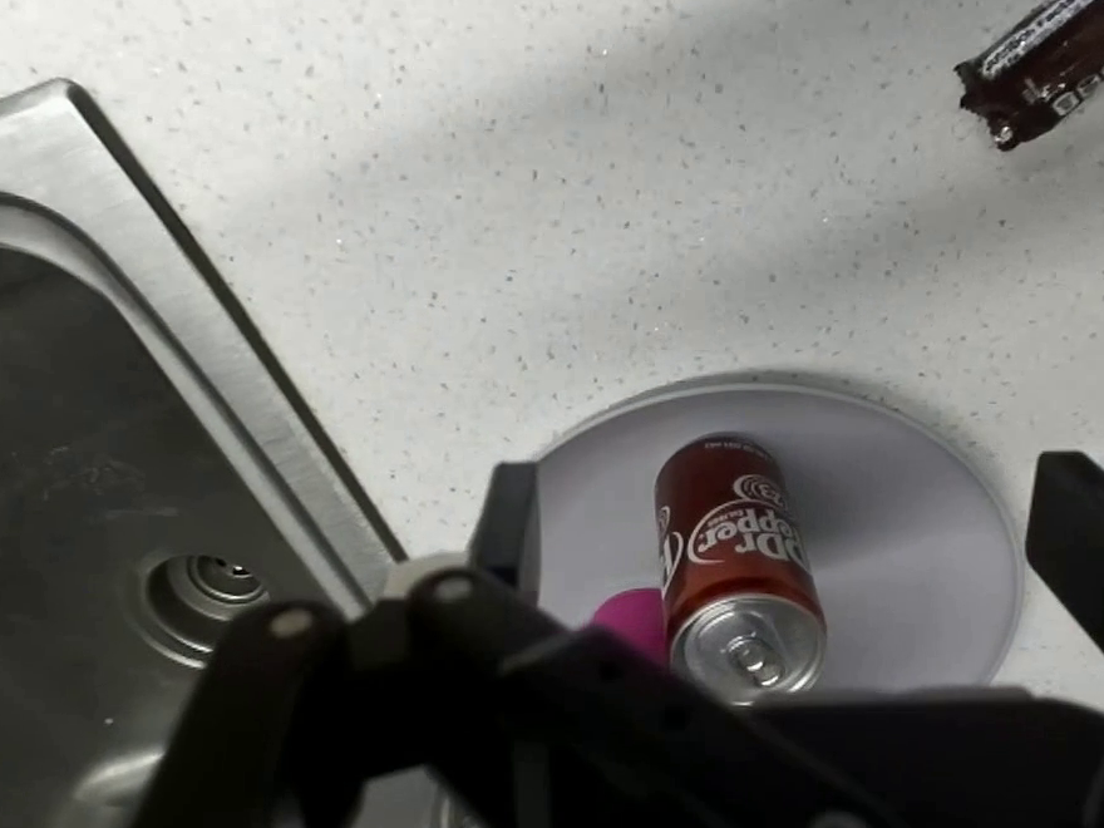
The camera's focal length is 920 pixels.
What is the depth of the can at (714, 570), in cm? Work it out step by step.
Real span ~ 5.3 cm
Edge pixels: (662, 576), (807, 560)
Span in the image = sqrt((807 - 662)**2 + (576 - 560)**2) = 146 px
Depth = focal length * real span / span in the image = 920 * 5.3 / 146 = 33.4 cm
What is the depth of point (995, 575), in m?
0.43
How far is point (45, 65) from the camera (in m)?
0.32
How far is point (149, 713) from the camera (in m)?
0.68
